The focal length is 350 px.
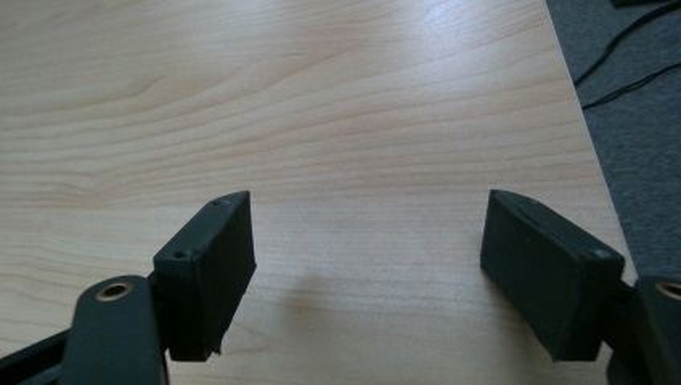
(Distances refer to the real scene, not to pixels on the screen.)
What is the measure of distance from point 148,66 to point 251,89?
0.082 m

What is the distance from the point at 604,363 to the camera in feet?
0.240

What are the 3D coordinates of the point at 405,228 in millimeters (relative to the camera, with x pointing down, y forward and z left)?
(12, 118, -22)

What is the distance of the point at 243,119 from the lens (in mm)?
164

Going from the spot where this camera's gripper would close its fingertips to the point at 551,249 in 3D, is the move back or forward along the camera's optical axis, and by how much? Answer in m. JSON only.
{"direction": "back", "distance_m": 0.046}

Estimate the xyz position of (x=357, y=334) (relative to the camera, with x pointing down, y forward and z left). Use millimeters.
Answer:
(43, 105, -5)

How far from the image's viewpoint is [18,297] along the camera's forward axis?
0.465ft

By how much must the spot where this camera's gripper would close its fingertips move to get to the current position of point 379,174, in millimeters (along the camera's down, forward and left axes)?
(-13, 19, -6)

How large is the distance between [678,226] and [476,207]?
912 mm

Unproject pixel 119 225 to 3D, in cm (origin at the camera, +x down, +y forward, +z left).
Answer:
(1.4, 14.9, 9.4)

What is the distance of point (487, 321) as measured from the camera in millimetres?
98

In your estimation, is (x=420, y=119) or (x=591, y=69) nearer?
(x=420, y=119)

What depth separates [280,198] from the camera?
13.6 cm

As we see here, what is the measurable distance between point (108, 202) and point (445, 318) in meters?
0.150

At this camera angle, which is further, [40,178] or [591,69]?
[591,69]

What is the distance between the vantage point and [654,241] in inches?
28.76

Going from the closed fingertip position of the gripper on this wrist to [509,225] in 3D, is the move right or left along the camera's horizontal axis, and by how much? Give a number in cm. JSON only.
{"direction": "right", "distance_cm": 2.9}

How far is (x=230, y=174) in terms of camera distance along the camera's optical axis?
0.487ft

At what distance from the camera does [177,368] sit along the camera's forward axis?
106 millimetres

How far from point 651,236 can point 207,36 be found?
92.9cm

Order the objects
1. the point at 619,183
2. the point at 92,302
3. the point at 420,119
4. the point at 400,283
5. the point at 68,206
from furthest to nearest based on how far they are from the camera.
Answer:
1. the point at 619,183
2. the point at 68,206
3. the point at 420,119
4. the point at 400,283
5. the point at 92,302

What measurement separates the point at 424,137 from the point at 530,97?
0.141ft

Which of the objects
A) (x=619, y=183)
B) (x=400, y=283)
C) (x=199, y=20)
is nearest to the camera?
(x=400, y=283)

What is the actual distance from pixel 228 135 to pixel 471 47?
0.116 m

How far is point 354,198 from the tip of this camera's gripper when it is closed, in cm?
1.7

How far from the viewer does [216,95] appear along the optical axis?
0.585 feet

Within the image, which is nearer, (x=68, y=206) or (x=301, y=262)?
(x=301, y=262)
